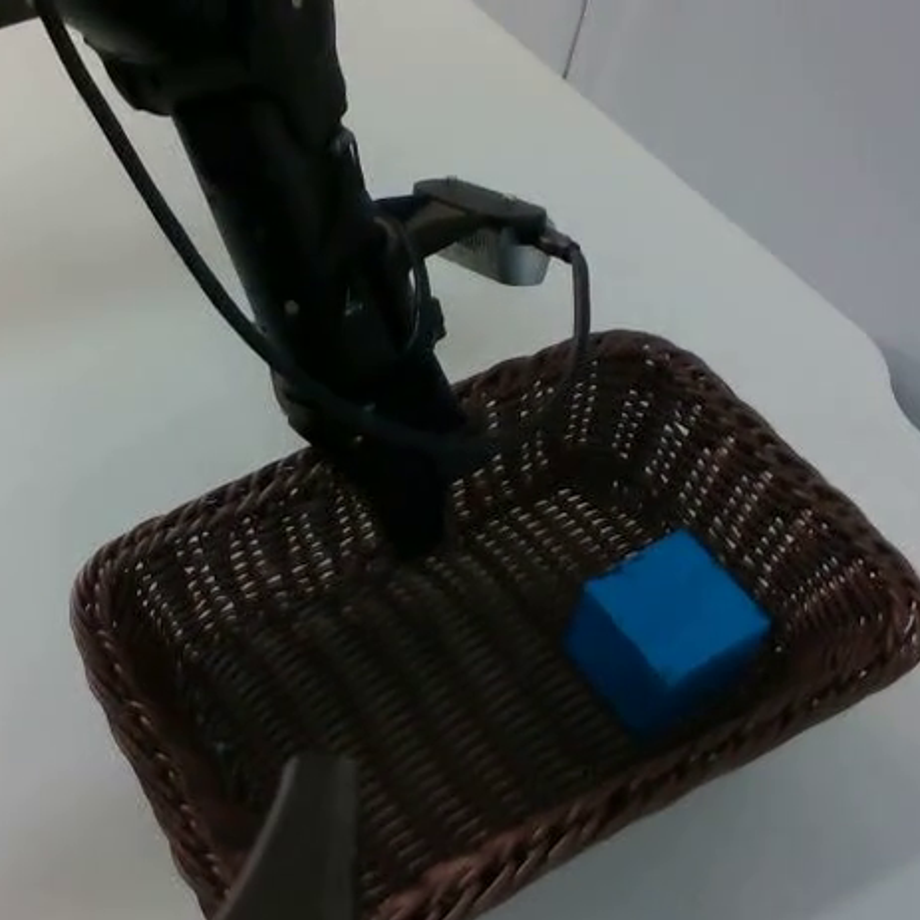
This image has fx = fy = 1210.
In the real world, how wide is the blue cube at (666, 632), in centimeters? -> Maybe 7.2 cm.
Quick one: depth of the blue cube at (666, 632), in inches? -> 18.4 in, roughly.
